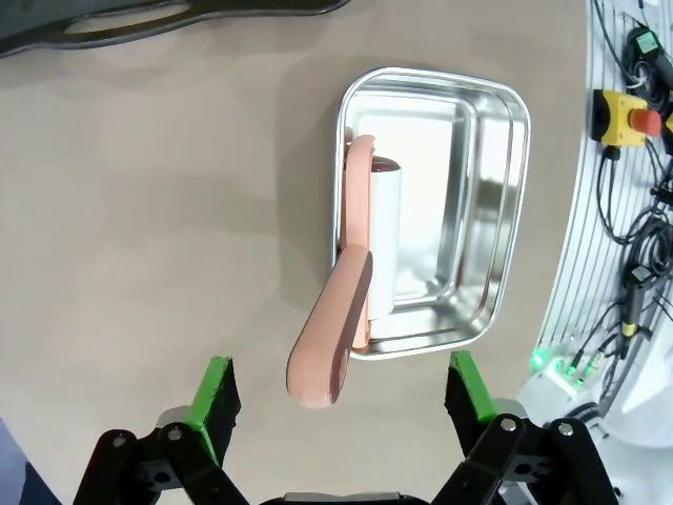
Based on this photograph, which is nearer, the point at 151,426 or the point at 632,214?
the point at 151,426

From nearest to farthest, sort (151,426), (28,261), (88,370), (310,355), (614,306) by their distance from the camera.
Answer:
1. (310,355)
2. (28,261)
3. (88,370)
4. (151,426)
5. (614,306)

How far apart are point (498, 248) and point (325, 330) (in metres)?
0.172

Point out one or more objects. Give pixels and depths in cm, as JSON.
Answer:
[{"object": "handle", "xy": [334, 326], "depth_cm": 14.2}]

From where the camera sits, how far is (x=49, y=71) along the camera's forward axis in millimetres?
182

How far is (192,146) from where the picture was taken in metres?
0.229

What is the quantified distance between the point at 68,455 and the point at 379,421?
1.131 ft

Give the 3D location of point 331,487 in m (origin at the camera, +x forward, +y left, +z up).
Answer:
(0.401, 0.005, -0.274)

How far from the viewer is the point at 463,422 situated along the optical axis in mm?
109

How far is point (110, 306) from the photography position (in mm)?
257

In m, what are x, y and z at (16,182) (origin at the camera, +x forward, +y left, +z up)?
(0.202, 0.231, 0.055)

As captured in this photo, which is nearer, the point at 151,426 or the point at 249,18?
the point at 249,18

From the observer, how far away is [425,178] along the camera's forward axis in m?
0.273

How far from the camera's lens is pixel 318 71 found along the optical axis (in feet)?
0.747

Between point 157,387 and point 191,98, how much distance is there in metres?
0.236

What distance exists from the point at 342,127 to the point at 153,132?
0.412 feet

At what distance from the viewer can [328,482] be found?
0.394 metres

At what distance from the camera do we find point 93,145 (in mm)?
211
